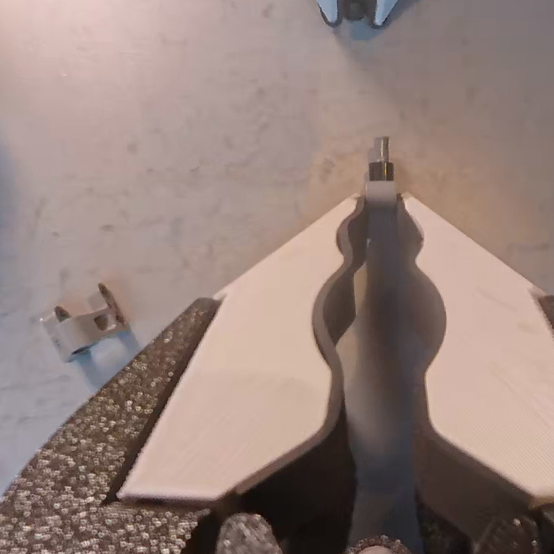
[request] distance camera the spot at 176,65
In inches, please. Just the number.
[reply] 6.5
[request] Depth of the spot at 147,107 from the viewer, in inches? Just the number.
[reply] 6.5
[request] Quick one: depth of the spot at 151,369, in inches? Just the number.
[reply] 3.5
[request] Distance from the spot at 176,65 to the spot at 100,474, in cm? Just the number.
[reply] 12.8
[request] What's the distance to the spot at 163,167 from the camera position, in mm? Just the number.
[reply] 161
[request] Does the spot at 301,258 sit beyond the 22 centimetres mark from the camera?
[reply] no
